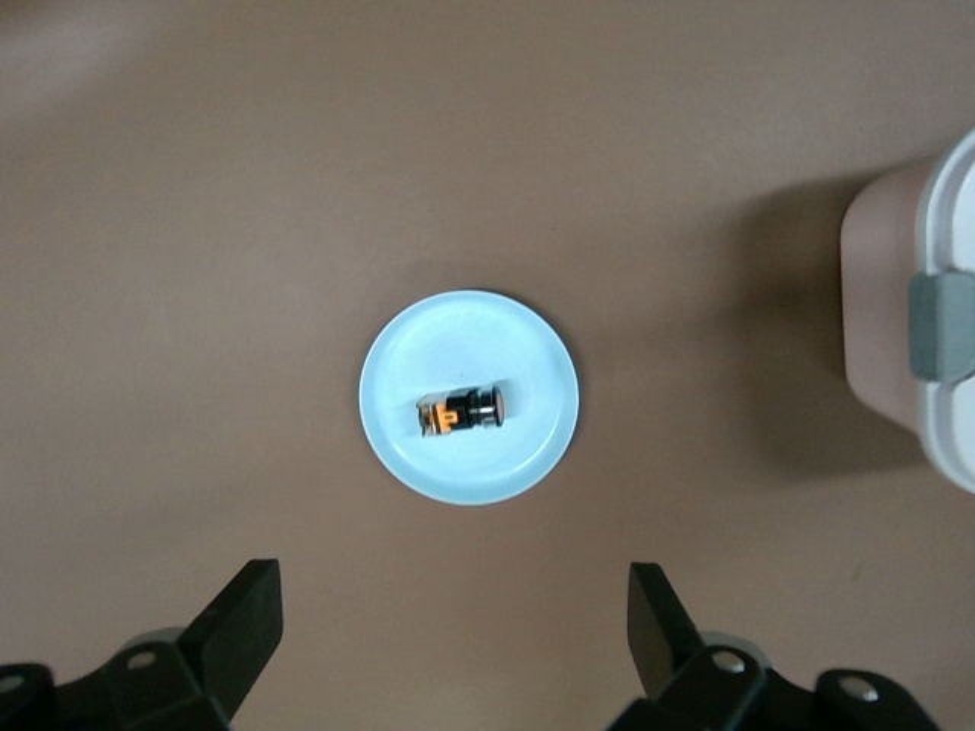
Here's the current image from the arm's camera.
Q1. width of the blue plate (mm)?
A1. 185 millimetres.

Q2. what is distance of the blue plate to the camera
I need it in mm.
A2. 500 millimetres.

